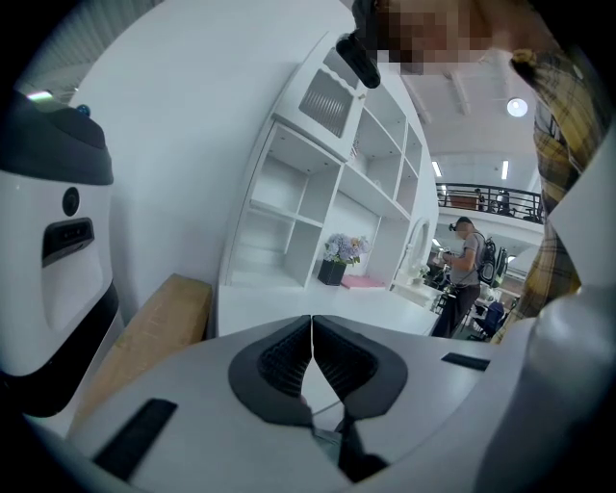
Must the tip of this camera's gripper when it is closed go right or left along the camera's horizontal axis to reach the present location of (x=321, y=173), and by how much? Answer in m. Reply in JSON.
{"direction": "right", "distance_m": 0.046}

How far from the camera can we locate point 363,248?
0.552 m

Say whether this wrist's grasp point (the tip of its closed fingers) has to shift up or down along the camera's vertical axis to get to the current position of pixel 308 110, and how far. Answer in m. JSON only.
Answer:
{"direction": "up", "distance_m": 0.478}

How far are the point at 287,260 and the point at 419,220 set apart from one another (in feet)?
5.608

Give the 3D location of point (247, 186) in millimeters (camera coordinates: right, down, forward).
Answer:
(-163, -158, 354)

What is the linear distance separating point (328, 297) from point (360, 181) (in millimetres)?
512

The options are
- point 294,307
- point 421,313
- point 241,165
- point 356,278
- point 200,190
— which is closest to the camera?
point 294,307

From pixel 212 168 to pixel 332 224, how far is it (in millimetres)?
661

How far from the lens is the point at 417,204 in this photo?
1.435 metres

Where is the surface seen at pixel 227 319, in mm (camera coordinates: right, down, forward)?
(-165, 150, 254)

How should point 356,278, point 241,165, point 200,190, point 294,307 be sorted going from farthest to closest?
1. point 356,278
2. point 241,165
3. point 200,190
4. point 294,307

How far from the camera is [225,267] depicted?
0.374m

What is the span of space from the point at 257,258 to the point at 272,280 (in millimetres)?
183

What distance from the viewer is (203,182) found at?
1.523 feet

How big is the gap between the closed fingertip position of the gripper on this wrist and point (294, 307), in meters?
0.307

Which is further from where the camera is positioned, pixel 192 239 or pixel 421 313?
pixel 421 313

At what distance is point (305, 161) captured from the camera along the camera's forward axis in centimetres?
53.6

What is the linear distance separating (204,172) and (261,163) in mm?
297

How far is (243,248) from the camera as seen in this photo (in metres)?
0.599

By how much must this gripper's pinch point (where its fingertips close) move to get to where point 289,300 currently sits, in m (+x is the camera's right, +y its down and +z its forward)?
(-0.068, 0.112, 0.307)

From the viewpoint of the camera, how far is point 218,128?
432 mm

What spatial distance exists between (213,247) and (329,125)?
0.633m

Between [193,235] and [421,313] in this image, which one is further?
[421,313]

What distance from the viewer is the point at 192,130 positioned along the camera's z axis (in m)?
0.385

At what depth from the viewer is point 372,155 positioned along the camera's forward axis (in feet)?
2.637

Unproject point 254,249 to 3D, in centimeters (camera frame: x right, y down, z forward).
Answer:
(-24.3, 1.9, 62.4)

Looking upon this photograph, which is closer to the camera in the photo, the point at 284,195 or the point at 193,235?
the point at 193,235
